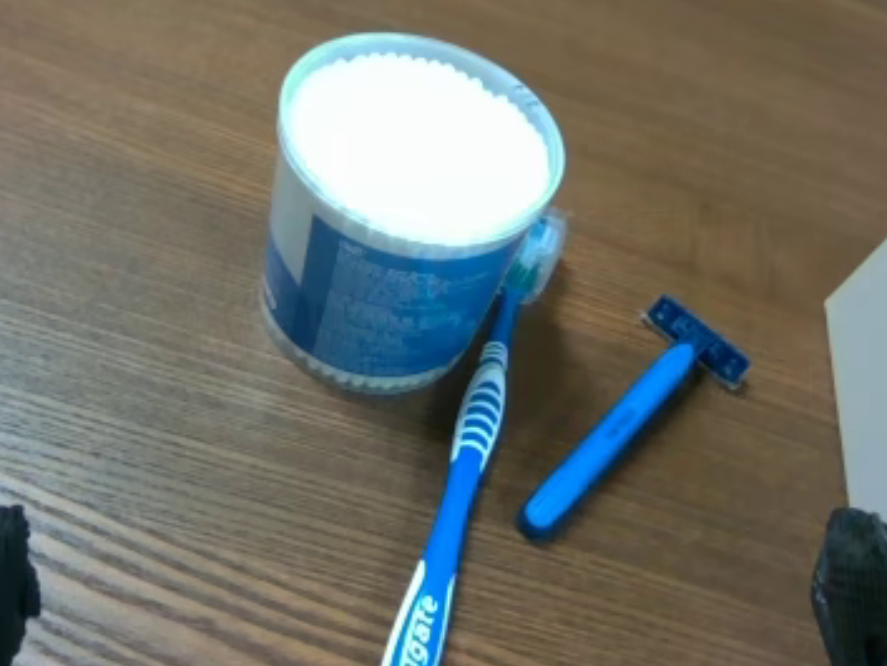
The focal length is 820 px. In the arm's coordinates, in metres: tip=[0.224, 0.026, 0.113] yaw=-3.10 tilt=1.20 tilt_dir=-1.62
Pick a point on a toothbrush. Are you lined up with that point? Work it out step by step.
Toothbrush: pixel (418, 637)
Where the gripper would land if it went straight down: below the picture
Offset right in the picture ≈ 0.030 m
Offset up in the picture ≈ 0.031 m
Picture right, in the arm's axes = (cos(yaw), sin(yaw)) = (cos(-3.10), sin(-3.10)) = (-0.999, -0.042)
Picture up, in the arm's axes = (-sin(yaw), cos(yaw)) = (0.042, -0.999)
Move = offset right * picture right + offset up * picture up = 0.030 * (-0.999, -0.042) + 0.031 * (0.042, -0.999) = (-0.029, -0.032) m
New position = tip + move = (0.224, 0.026) + (-0.029, -0.032) = (0.195, -0.006) m
Length of the move = sqrt((-0.029)^2 + (-0.032)^2) = 0.043 m
Lined up (within 0.02 m)? 0.043 >= 0.02, so no
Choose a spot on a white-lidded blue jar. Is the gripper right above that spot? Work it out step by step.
White-lidded blue jar: pixel (380, 295)
Where the gripper would land if it went straight down: below the picture
Offset right in the picture ≈ 0.006 m
Offset up in the picture ≈ 0.105 m
Picture right, in the arm's axes = (cos(yaw), sin(yaw)) = (cos(-3.10), sin(-3.10)) = (-0.999, -0.042)
Picture up, in the arm's axes = (-sin(yaw), cos(yaw)) = (0.042, -0.999)
Move = offset right * picture right + offset up * picture up = 0.006 * (-0.999, -0.042) + 0.105 * (0.042, -0.999) = (-0.002, -0.105) m
New position = tip + move = (0.224, 0.026) + (-0.002, -0.105) = (0.222, -0.079) m
Length of the move = sqrt((-0.002)^2 + (-0.105)^2) = 0.105 m
Lined up (within 0.02 m)? 0.105 >= 0.02, so no
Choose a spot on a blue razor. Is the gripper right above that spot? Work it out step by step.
Blue razor: pixel (697, 350)
Where the gripper would land if it went straight down: below the picture
Offset right in the picture ≈ 0.131 m
Offset up in the picture ≈ 0.138 m
Picture right, in the arm's axes = (cos(yaw), sin(yaw)) = (cos(-3.10), sin(-3.10)) = (-0.999, -0.042)
Picture up, in the arm's axes = (-sin(yaw), cos(yaw)) = (0.042, -0.999)
Move = offset right * picture right + offset up * picture up = 0.131 * (-0.999, -0.042) + 0.138 * (0.042, -0.999) = (-0.125, -0.143) m
New position = tip + move = (0.224, 0.026) + (-0.125, -0.143) = (0.099, -0.117) m
Length of the move = sqrt((-0.125)^2 + (-0.143)^2) = 0.190 m
Lined up (within 0.02 m)? 0.190 >= 0.02, so no
